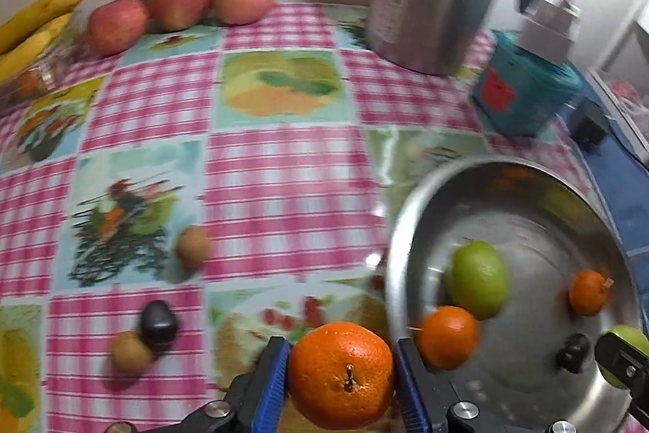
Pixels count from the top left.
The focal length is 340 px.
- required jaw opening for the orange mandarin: 3.3 centimeters.
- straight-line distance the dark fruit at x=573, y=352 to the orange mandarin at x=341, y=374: 18.7 centimeters.
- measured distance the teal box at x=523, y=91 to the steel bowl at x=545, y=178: 8.1 centimeters.
